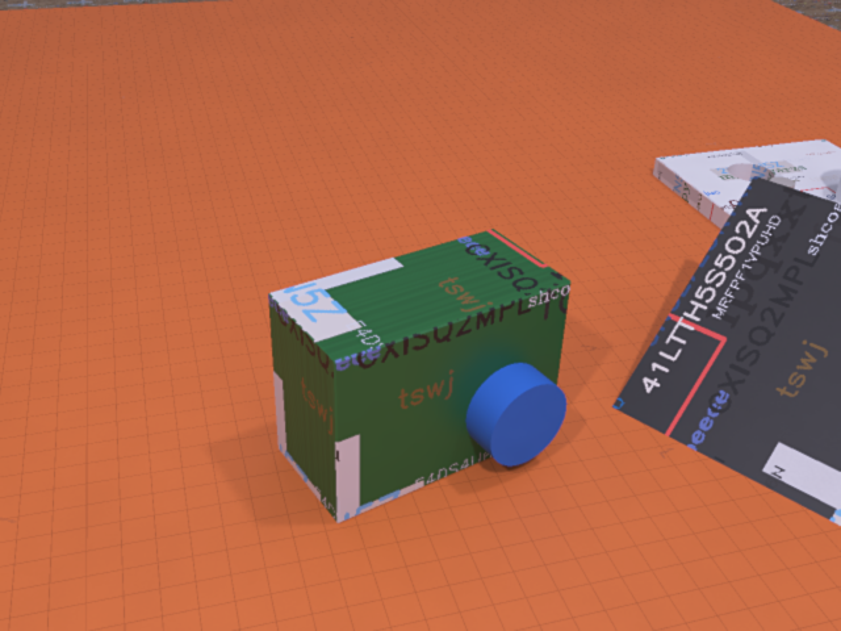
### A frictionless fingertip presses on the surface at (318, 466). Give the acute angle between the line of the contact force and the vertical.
90°.

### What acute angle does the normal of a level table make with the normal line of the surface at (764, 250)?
39°.

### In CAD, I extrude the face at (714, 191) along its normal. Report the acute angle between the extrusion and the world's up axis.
1°.

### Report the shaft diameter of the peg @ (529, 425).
2.7 cm.

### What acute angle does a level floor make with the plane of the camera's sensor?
57°.

